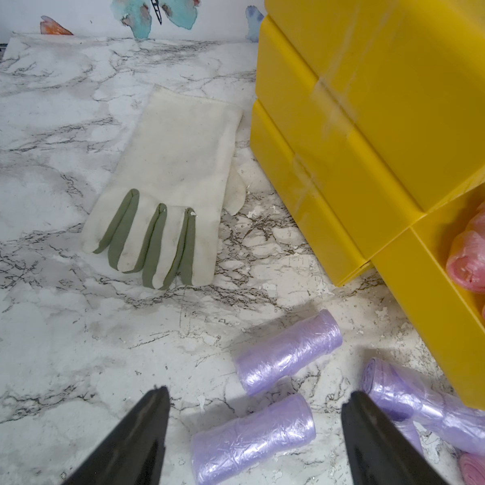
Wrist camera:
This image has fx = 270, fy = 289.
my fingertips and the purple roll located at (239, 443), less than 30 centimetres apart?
Yep
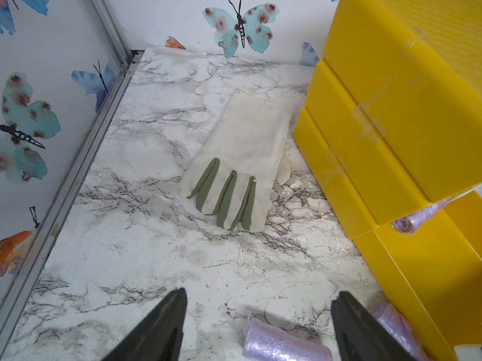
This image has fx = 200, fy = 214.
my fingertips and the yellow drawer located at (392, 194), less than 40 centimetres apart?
Yep
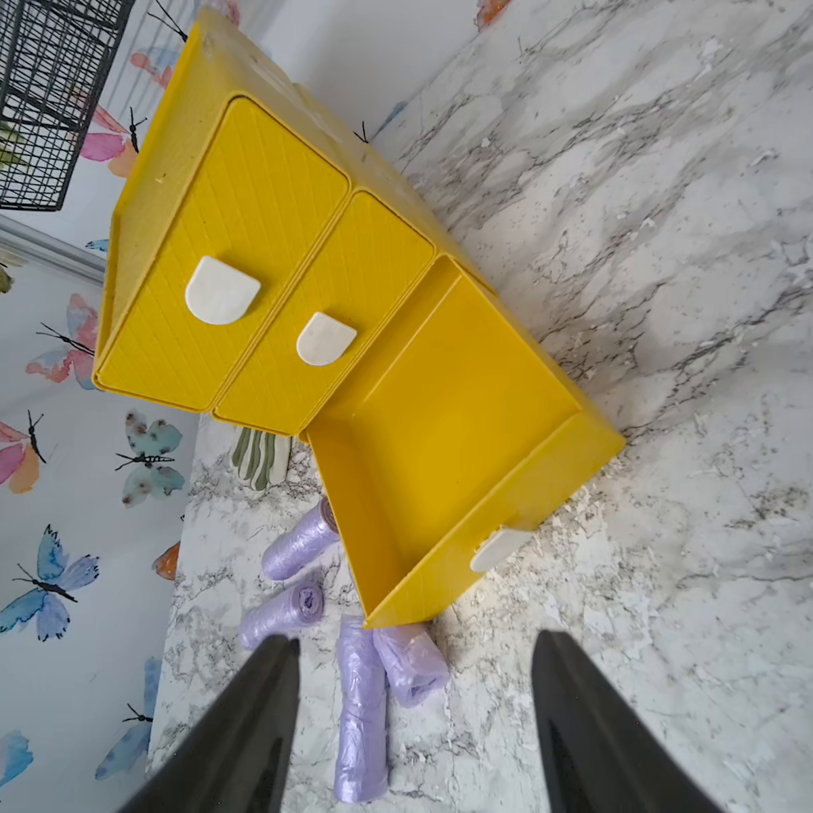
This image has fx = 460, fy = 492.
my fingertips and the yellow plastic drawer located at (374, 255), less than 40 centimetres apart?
Yep
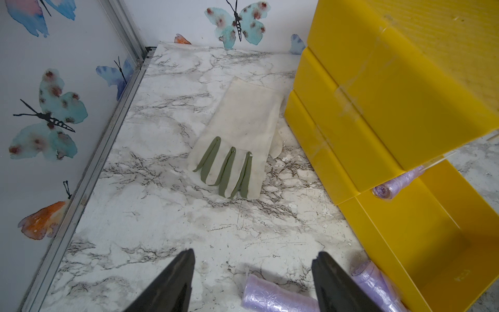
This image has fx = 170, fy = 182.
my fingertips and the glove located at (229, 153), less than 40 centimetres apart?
Yep
